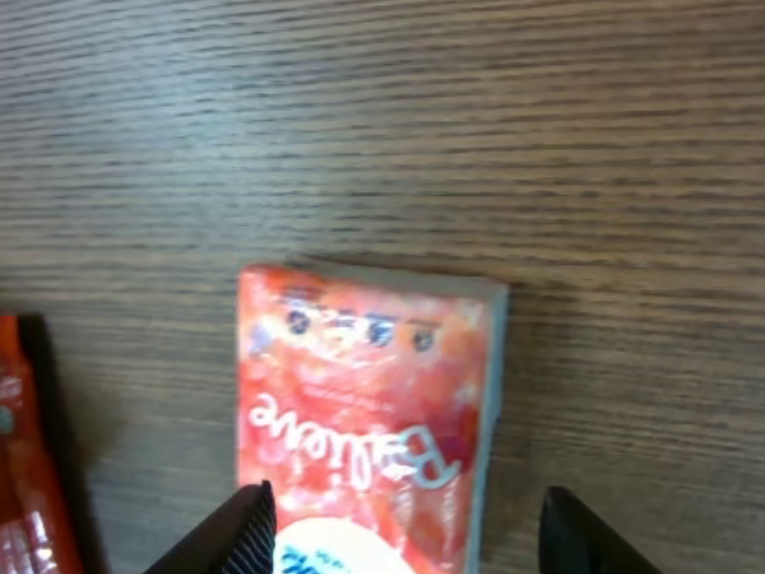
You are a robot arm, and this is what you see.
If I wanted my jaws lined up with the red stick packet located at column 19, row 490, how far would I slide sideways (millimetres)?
left by 111 mm

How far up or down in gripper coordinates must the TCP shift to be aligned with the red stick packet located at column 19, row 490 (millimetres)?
down by 52 mm

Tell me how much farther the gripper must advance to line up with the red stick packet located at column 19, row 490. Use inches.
2.4 in

